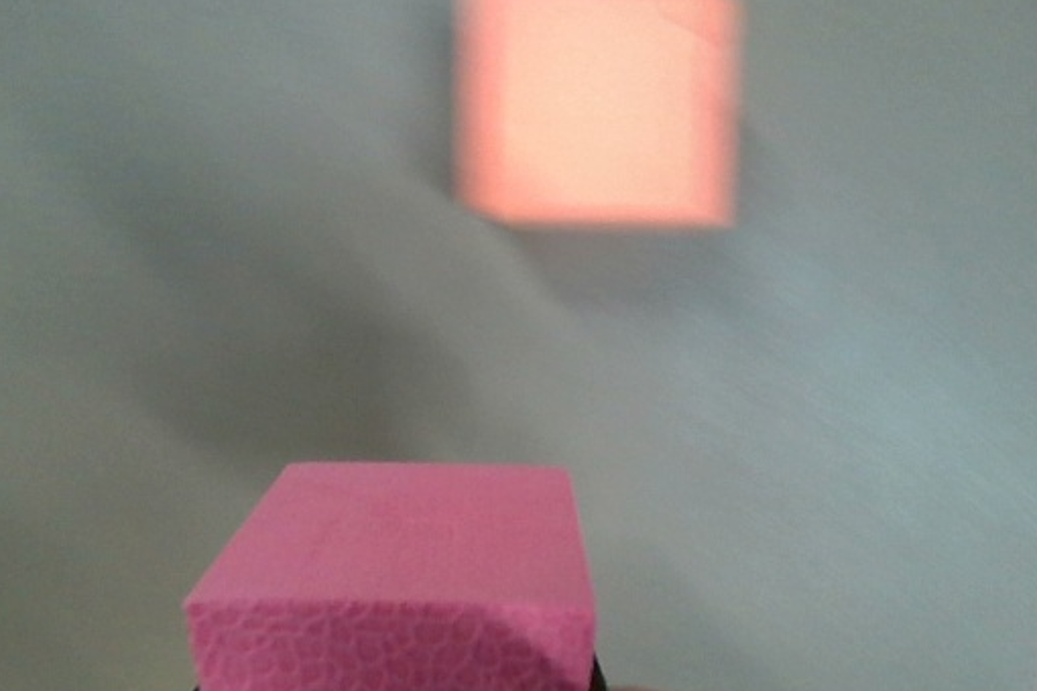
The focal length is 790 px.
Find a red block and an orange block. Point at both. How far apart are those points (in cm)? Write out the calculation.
Red block: at (393, 637), depth ~ 11.5 cm
Orange block: at (600, 96), depth ~ 20.8 cm
Difference in the image plane ~ 11.9 cm
Depth difference = 20.8 - 11.5 = 9.3 cm
Total distance = sqrt(difference in the image plane**2 + depth difference**2) = sqrt(11.9**2 + 9.3**2) = 15.1 cm
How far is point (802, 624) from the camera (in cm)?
27.4
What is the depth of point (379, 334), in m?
0.28
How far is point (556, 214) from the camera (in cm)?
21.3
